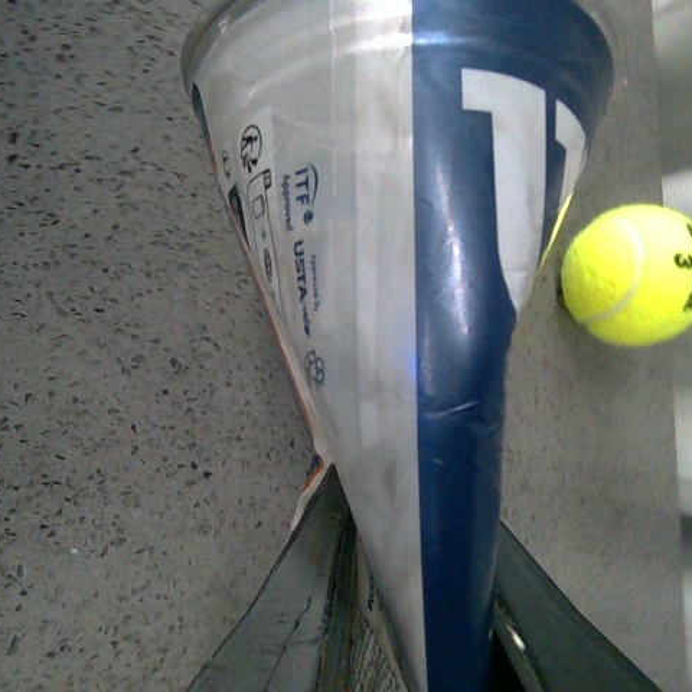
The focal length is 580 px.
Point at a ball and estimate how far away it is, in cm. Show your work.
Location: (639, 267)
Opposite edges: (637, 205), (637, 345)
Span in the image = 345 − 205 = 140 px
Actual span ≈ 6.6 cm
Depth = focal length × actual span / span in the image = 580 × 6.6 / 140 = 27.3 cm
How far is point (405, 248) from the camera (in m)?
0.064
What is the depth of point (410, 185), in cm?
6.3
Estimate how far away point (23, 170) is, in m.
0.150
